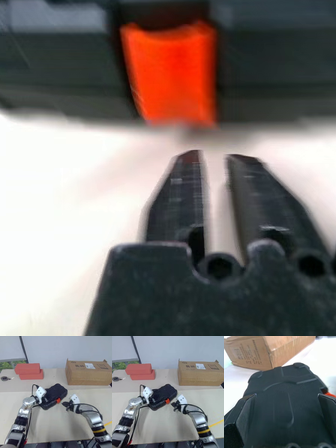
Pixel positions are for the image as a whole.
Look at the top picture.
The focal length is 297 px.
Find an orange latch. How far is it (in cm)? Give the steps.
Pixel: (169, 72)
Opposite edges: (127, 73), (216, 73)
Size in pixels = 216 - 127 = 89 px
True size ≈ 2.8 cm
Distance from the camera = focal length × true size / size in pixels = 297 × 2.8 / 89 = 9.3 cm
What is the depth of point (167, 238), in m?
0.063
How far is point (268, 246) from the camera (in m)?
0.061
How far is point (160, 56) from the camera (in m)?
0.082
